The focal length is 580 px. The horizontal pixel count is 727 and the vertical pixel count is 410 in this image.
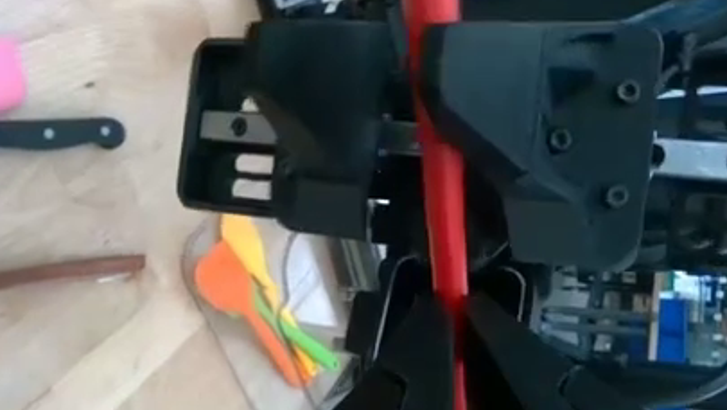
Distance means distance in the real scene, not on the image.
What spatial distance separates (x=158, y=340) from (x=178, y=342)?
0.73 inches

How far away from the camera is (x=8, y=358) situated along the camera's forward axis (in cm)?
34.1

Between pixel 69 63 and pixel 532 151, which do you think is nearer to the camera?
pixel 532 151

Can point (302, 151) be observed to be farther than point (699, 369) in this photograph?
No

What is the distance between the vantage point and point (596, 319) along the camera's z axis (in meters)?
4.751

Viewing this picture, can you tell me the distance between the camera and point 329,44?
0.400 ft

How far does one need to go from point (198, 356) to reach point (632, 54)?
419mm

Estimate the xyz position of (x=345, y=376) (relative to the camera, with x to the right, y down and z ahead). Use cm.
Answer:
(-1.9, 18.8, 63.8)

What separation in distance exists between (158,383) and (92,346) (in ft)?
0.217

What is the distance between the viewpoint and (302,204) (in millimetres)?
160

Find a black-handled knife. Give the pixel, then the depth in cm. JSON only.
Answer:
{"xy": [20, 139], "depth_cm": 32.9}

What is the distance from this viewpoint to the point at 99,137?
1.234 ft

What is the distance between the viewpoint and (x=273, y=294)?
0.535 metres

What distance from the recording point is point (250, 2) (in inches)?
20.22

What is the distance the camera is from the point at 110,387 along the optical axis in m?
0.399

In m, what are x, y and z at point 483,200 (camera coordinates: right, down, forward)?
(0.034, -0.001, 0.162)

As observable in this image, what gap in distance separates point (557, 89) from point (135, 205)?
1.147 feet

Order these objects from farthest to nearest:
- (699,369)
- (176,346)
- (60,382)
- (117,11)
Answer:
(699,369), (176,346), (117,11), (60,382)
